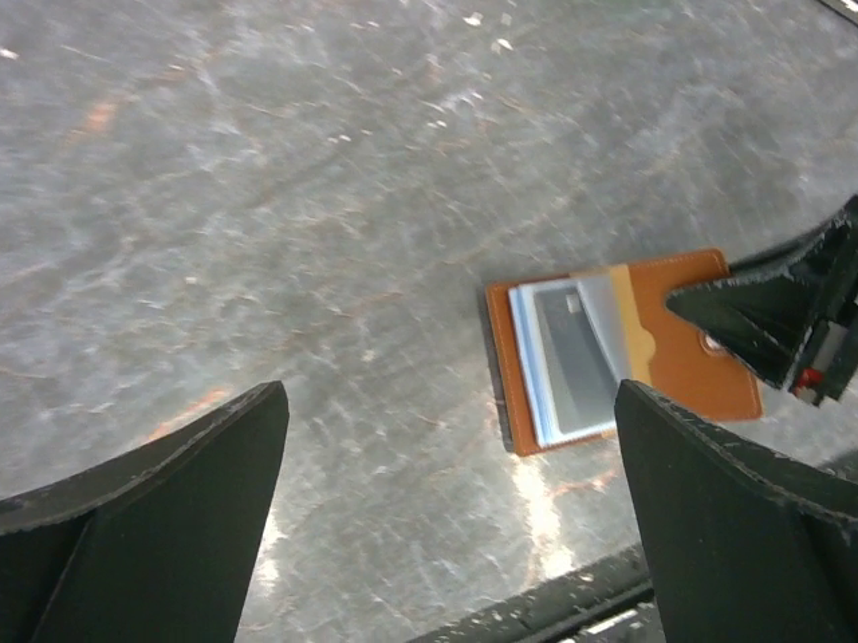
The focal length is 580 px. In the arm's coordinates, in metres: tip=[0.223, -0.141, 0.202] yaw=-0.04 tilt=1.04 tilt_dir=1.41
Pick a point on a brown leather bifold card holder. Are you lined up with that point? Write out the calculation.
Brown leather bifold card holder: at (692, 371)
Where the gripper would land if lowered straight down: (386, 405)
Error right in the image: about 0.174 m
Error up in the image: about 0.019 m
Image right, in the arm's axes = (cos(yaw), sin(yaw)) = (cos(-0.04), sin(-0.04)) = (0.999, -0.040)
Image up, in the arm's axes = (-sin(yaw), cos(yaw)) = (0.040, 0.999)
Move = error right * image right + error up * image up = 0.174 * (0.999, -0.040) + 0.019 * (0.040, 0.999) = (0.175, 0.012) m
Goal = tip + move = (0.223, -0.141) + (0.175, 0.012) = (0.398, -0.129) m
Length of the move = sqrt(0.175^2 + 0.012^2) = 0.175 m
Lined up (within 0.02 m)? 0.175 >= 0.02, so no
